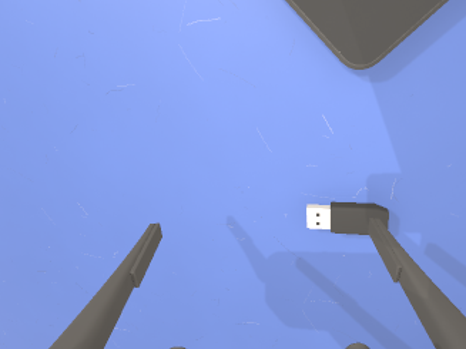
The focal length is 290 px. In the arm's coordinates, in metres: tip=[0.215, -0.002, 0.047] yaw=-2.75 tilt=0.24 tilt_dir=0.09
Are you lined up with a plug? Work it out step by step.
Plug: at (345, 217)
Where the gripper would land: (280, 184)
Error right in the picture ≈ 0.033 m
Error up in the picture ≈ -0.012 m
Picture right, in the arm's axes = (cos(yaw), sin(yaw)) = (cos(-2.75), sin(-2.75)) = (-0.924, -0.382)
Picture up, in the arm's axes = (-sin(yaw), cos(yaw)) = (0.382, -0.924)
Move = error right × picture right + error up × picture up = 0.033 × (-0.924, -0.382) + (-0.012) × (0.382, -0.924) = (-0.035, -0.002) m
New position = tip + move = (0.215, -0.002) + (-0.035, -0.002) = (0.180, -0.004) m
Length of the move = √((-0.035)² + (-0.002)²) = 0.035 m
Lined up (within 0.02 m)? 0.035 ≥ 0.02, so no
